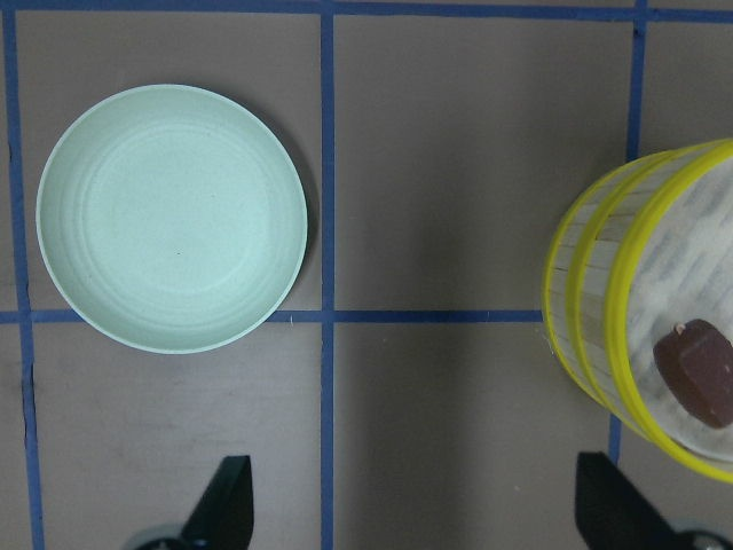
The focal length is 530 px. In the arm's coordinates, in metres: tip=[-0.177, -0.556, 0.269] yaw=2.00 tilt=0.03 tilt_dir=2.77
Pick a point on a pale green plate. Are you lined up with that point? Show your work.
Pale green plate: at (172, 205)
Going straight down, the gripper lands at: (377, 318)
Gap right in the image ~ -0.161 m
Gap up in the image ~ 0.093 m
Image right, in the arm's axes = (cos(yaw), sin(yaw)) = (cos(2.00), sin(2.00)) = (-0.416, 0.909)
Image up, in the arm's axes = (-sin(yaw), cos(yaw)) = (-0.909, -0.416)
Move = gap right * image right + gap up * image up = -0.161 * (-0.416, 0.909) + 0.093 * (-0.909, -0.416) = (-0.018, -0.185) m
New position = tip + move = (-0.177, -0.556) + (-0.018, -0.185) = (-0.195, -0.741) m
Length of the move = sqrt((-0.018)**2 + (-0.185)**2) = 0.186 m
Lined up (within 0.02 m)? 0.186 >= 0.02, so no
